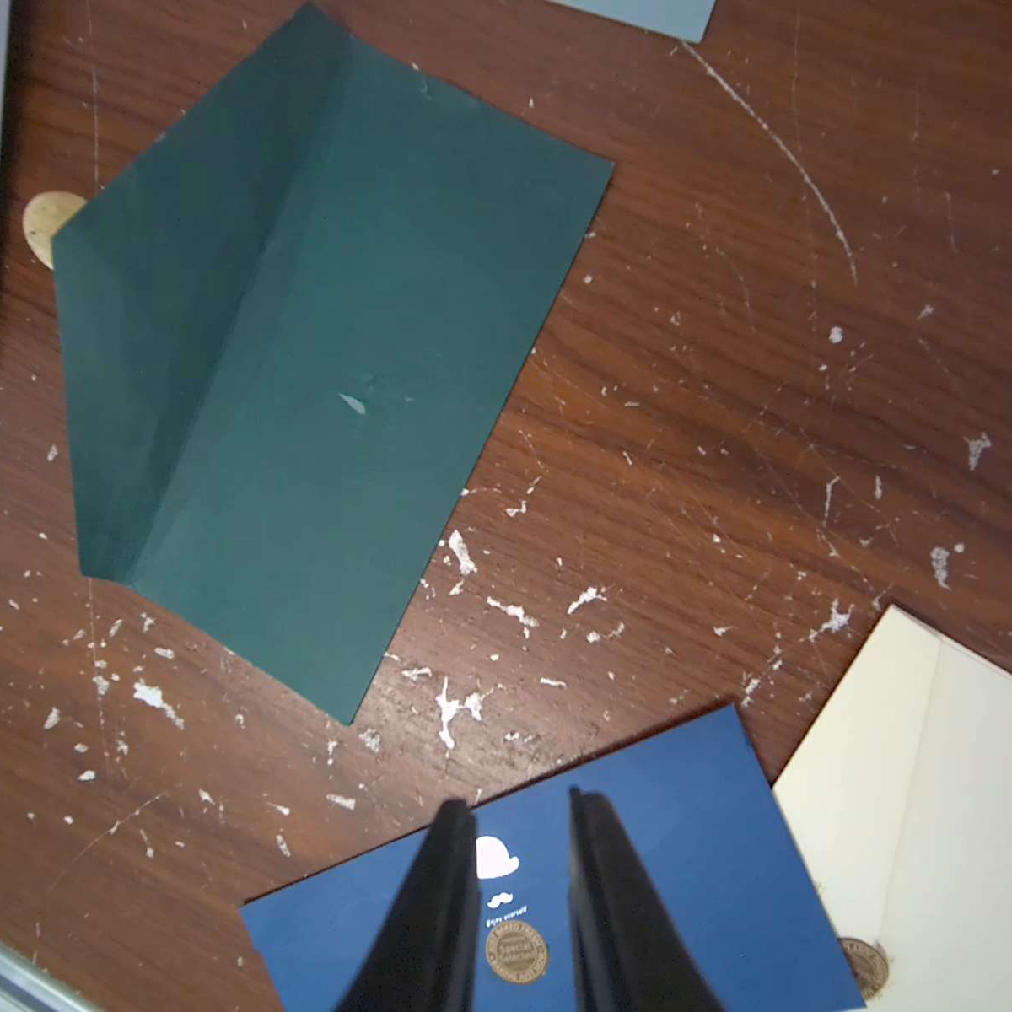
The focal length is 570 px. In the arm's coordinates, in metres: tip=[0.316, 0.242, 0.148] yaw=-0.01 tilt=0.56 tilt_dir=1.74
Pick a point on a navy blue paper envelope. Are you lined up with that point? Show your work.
Navy blue paper envelope: pixel (718, 875)
Going straight down, the gripper lands at: (531, 674)
Error right in the image ≈ 0.068 m
Error up in the image ≈ -0.065 m
Image right, in the arm's axes = (cos(yaw), sin(yaw)) = (cos(-0.01), sin(-0.01)) = (1.000, -0.010)
Image up, in the arm's axes = (-sin(yaw), cos(yaw)) = (0.010, 1.000)
Move = error right × image right + error up × image up = 0.068 × (1.000, -0.010) + (-0.065) × (0.010, 1.000) = (0.067, -0.066) m
Goal = tip + move = (0.316, 0.242) + (0.067, -0.066) = (0.383, 0.176) m
Distance to move = √(0.067² + (-0.066)²) = 0.094 m
Lined up (within 0.02 m)? 0.094 ≥ 0.02, so no
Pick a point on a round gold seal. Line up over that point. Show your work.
Round gold seal: pixel (514, 954)
Going straight down, the gripper lands at: (531, 674)
Error right in the image ≈ -0.008 m
Error up in the image ≈ -0.100 m
Image right, in the arm's axes = (cos(yaw), sin(yaw)) = (cos(-0.01), sin(-0.01)) = (1.000, -0.010)
Image up, in the arm's axes = (-sin(yaw), cos(yaw)) = (0.010, 1.000)
Move = error right × image right + error up × image up = -0.008 × (1.000, -0.010) + (-0.100) × (0.010, 1.000) = (-0.009, -0.100) m
Goal = tip + move = (0.316, 0.242) + (-0.009, -0.100) = (0.307, 0.142) m
Distance to move = √((-0.009)² + (-0.100)²) = 0.100 m
Already lined up (within 0.02 m)? 0.100 ≥ 0.02, so no
